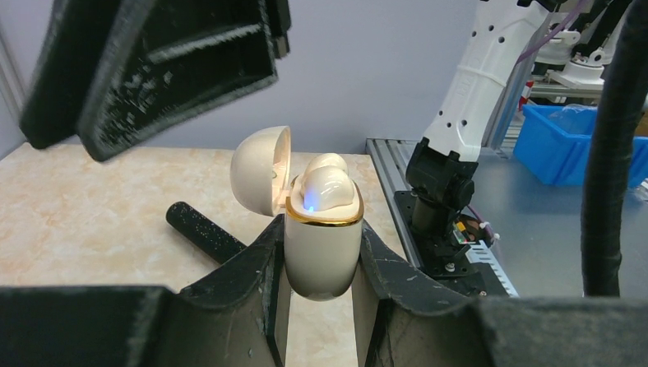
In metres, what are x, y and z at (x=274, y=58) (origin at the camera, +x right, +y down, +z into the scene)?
(-0.021, -0.054, 0.152)

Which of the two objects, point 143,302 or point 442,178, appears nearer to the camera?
point 143,302

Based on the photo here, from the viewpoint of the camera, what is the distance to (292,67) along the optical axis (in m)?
0.72

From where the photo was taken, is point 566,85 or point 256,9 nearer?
point 256,9

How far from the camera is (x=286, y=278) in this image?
110 mm

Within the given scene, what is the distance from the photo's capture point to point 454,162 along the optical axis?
453 millimetres

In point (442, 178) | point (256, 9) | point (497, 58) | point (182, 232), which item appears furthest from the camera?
point (182, 232)

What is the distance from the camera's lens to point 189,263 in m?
0.48

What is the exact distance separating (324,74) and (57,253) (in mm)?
548

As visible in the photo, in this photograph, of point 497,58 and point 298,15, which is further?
point 298,15

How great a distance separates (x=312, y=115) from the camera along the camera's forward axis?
782 mm

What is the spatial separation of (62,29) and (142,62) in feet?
0.12

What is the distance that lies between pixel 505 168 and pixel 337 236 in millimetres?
767

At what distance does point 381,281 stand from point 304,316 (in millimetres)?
370

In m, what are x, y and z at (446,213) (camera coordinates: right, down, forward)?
(0.177, 0.043, 0.513)

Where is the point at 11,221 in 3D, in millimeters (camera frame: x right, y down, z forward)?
(-462, 56, 513)

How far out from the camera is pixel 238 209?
0.58m

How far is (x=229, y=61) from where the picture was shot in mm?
146

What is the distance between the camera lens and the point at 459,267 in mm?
499

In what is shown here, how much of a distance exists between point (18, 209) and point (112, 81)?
0.59 metres

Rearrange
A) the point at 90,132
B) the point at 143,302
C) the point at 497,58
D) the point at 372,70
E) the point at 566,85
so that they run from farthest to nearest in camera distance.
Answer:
the point at 566,85
the point at 372,70
the point at 497,58
the point at 90,132
the point at 143,302

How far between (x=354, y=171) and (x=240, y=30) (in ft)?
1.89

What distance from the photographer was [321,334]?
407 millimetres
